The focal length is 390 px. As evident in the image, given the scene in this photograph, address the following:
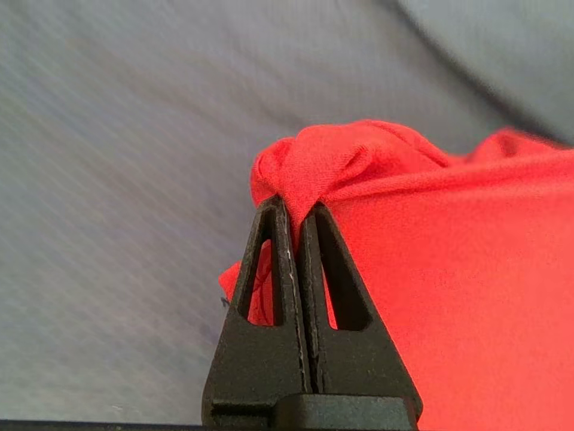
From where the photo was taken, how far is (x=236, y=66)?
25.2cm

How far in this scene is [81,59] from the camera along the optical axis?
9.29 inches

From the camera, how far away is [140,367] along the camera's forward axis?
0.201 meters

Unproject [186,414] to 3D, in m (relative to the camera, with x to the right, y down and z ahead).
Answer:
(-0.054, 0.106, 0.201)

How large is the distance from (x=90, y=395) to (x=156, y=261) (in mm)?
77

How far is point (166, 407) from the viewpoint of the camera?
200 mm

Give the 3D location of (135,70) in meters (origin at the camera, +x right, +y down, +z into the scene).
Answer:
(-0.096, -0.091, 0.240)

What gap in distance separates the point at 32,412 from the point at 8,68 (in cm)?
20.3

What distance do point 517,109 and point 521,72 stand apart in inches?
1.11

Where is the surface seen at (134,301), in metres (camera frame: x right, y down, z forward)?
(-0.084, 0.047, 0.208)

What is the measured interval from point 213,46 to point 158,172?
92mm

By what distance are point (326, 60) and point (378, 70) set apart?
36 mm

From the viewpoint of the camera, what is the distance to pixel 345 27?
271 mm

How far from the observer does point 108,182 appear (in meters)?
0.222

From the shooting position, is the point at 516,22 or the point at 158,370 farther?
the point at 516,22

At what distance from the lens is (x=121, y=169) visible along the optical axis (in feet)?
0.737

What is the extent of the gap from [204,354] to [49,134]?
15.8cm

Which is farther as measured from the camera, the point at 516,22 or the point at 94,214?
the point at 516,22

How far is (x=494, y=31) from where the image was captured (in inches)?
11.38

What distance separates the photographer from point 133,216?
21.9 centimetres
